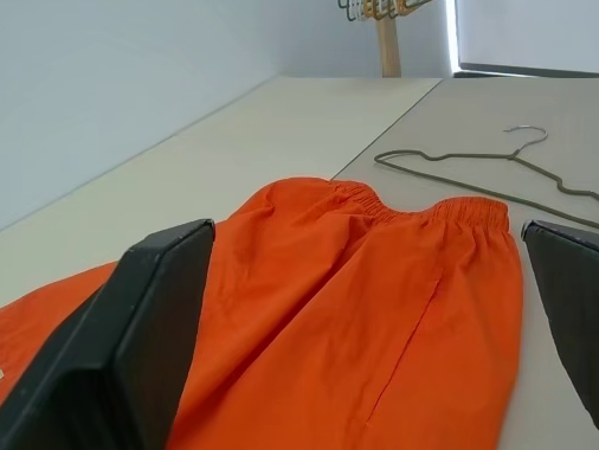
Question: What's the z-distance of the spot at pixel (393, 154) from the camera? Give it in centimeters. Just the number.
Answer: 58.5

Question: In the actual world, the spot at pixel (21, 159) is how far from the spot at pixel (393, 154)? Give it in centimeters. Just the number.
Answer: 50.3

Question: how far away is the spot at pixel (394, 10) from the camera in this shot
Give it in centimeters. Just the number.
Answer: 70.8

